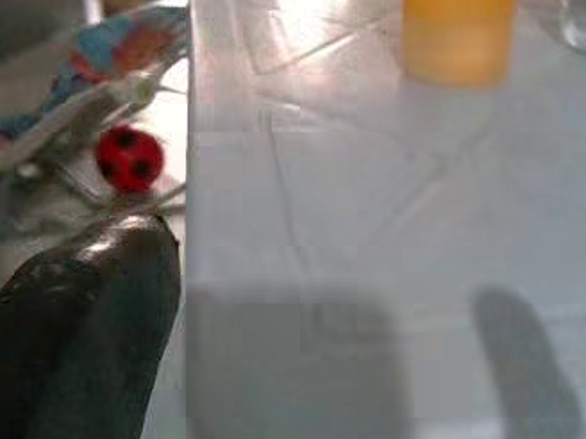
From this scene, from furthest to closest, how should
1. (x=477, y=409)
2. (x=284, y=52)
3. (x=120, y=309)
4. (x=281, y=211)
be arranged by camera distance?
(x=284, y=52) → (x=281, y=211) → (x=477, y=409) → (x=120, y=309)

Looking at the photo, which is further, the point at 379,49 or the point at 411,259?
the point at 379,49

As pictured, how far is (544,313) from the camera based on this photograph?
0.178m

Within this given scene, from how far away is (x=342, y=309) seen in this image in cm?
18.2

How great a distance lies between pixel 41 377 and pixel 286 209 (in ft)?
0.534

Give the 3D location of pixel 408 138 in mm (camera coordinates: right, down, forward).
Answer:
(44, -31, 272)

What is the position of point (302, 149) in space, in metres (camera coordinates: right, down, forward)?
(0.004, -0.026, 0.265)

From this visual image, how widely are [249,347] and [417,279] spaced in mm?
50

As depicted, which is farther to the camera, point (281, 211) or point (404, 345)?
point (281, 211)

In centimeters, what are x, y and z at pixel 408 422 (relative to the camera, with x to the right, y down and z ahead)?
(2.4, 4.2, 14.9)

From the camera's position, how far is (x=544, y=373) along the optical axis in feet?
0.521

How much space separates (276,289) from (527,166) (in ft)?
0.367

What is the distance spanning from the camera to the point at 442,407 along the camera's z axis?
0.152m

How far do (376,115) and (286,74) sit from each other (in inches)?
2.37

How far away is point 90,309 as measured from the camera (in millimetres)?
75

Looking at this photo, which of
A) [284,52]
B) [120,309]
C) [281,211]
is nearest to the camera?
[120,309]

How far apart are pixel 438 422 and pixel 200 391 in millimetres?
52

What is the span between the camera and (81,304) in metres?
0.074

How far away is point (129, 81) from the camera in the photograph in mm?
1403

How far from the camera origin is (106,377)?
7.8cm

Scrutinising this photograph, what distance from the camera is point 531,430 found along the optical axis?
5.75 inches

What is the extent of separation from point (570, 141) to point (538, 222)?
0.216 feet

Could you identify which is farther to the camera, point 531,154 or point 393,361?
point 531,154
